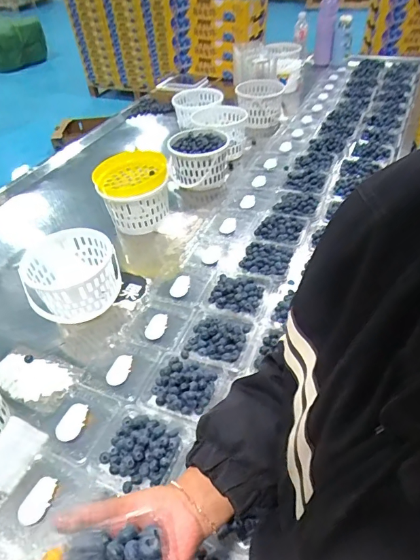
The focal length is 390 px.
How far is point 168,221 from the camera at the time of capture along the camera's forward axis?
1016 mm

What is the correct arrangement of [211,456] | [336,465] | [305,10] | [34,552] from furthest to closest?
[305,10] → [34,552] → [211,456] → [336,465]

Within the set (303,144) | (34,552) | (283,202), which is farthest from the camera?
(303,144)

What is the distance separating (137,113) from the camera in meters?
1.536

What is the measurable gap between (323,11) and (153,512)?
101.49 inches

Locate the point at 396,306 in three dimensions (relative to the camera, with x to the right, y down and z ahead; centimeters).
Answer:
(9.8, 1.4, 20.5)

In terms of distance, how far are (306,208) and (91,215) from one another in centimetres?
65.1

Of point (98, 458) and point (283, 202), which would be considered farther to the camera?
point (283, 202)

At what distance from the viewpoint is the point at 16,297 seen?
0.854 metres

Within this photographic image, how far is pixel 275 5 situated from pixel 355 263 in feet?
7.510

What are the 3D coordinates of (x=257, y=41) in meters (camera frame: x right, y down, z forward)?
(0.226, -1.123, 1.846)

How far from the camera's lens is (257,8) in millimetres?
1907

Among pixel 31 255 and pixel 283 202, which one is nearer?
pixel 31 255

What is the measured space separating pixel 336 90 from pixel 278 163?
30.34 inches

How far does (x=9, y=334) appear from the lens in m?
0.795

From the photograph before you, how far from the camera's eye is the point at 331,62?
200.6 centimetres

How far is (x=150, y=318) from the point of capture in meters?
0.792

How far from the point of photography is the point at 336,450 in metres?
0.198

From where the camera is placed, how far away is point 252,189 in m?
1.126

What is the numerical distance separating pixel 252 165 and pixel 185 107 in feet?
1.045

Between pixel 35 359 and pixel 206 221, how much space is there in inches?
20.82

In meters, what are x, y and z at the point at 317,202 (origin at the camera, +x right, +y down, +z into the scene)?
(0.280, -0.203, 1.020)

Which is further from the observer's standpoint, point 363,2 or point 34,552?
point 363,2
